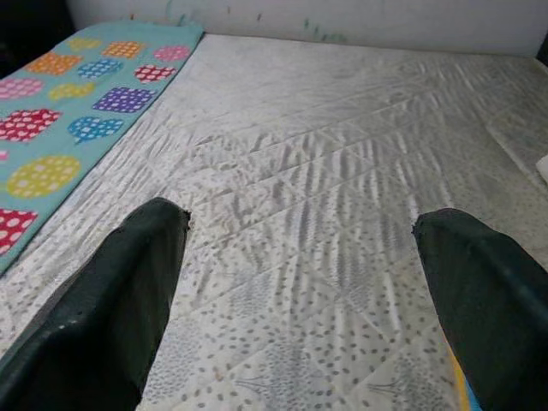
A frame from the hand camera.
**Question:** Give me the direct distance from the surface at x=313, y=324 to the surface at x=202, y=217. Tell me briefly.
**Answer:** Looks like 11 inches.

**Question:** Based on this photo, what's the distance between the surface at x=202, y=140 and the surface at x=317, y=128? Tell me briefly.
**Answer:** About 11 inches apart.

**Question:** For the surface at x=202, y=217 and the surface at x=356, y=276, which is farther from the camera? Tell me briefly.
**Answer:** My answer is the surface at x=202, y=217.

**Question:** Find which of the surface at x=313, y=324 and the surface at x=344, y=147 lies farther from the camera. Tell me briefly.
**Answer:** Probably the surface at x=344, y=147.

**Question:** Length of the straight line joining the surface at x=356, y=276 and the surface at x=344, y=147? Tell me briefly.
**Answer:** ~14 inches

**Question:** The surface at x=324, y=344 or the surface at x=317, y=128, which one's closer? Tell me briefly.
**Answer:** Closer: the surface at x=324, y=344

